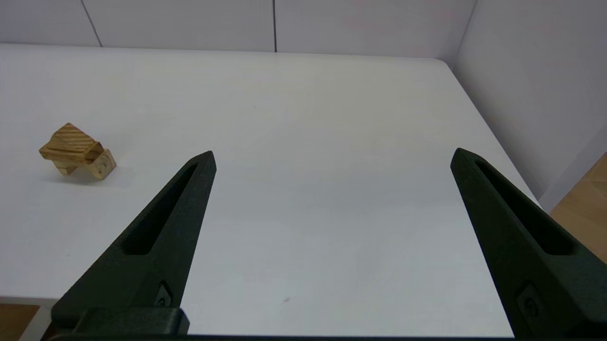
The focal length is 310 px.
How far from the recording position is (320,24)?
62.9 centimetres

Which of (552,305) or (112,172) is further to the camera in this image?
(112,172)

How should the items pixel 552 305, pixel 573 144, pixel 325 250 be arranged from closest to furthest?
1. pixel 552 305
2. pixel 325 250
3. pixel 573 144

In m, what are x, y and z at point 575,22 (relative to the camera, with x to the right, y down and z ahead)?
(0.329, -0.182, 0.370)

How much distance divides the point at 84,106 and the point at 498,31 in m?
0.708

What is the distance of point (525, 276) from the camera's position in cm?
7.8

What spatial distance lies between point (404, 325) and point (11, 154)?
0.530m

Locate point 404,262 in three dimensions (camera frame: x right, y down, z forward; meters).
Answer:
(0.099, 0.089, 0.301)

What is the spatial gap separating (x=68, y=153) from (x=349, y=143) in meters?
0.349

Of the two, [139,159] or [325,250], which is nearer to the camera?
[325,250]

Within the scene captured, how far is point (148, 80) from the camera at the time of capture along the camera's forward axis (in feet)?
1.891

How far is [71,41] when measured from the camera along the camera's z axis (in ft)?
2.242

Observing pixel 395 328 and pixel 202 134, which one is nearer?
pixel 395 328

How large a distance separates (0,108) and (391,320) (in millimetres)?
658

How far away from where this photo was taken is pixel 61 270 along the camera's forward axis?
0.949ft

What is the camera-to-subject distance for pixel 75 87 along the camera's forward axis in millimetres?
554

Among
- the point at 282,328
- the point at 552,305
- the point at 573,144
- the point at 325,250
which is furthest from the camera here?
the point at 573,144

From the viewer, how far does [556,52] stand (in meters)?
0.394

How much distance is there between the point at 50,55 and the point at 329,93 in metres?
0.615

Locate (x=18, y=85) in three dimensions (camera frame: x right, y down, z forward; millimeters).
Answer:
(-520, -157, 554)

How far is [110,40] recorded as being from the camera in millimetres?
677

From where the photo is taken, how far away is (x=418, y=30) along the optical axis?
0.627 metres

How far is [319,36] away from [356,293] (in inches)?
21.38
